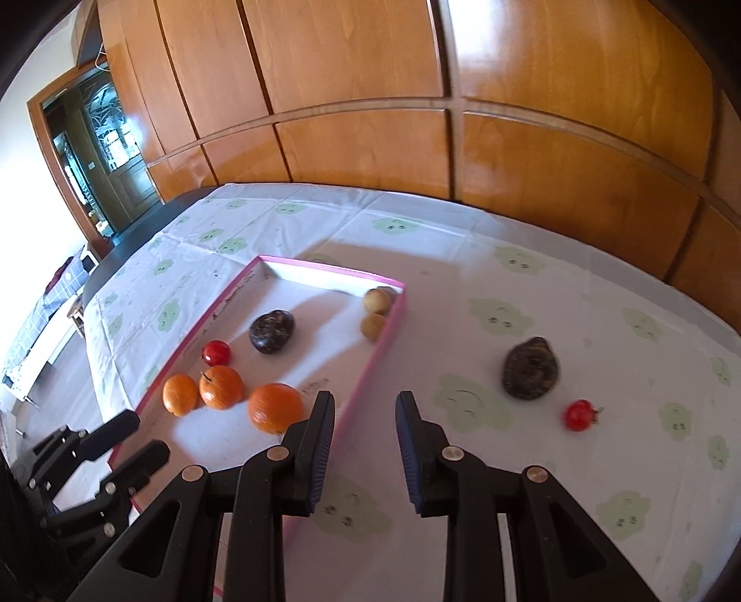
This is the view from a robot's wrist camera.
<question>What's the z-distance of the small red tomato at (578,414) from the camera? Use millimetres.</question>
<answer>163 millimetres.</answer>
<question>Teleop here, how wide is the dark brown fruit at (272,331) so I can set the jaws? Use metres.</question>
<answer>0.046 metres.</answer>
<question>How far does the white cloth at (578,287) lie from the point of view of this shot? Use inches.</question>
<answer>10.0 inches.</answer>
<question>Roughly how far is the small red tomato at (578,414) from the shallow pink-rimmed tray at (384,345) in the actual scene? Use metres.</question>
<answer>0.169 metres.</answer>
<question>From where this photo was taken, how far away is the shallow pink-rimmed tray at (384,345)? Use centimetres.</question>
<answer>23.1 centimetres.</answer>
